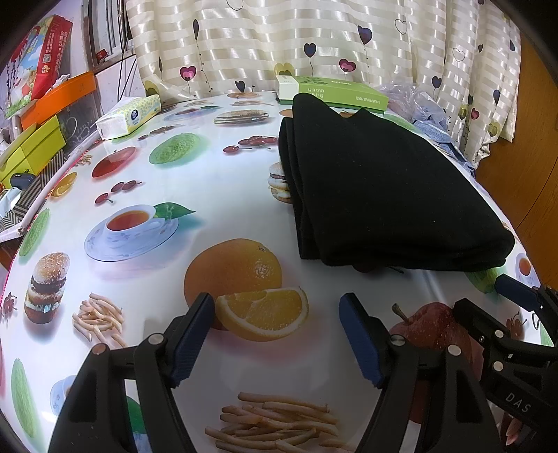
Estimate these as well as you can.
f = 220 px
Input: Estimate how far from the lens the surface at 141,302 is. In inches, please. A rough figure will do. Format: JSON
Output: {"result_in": 5}
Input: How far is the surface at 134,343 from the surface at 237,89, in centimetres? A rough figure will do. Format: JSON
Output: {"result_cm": 57}
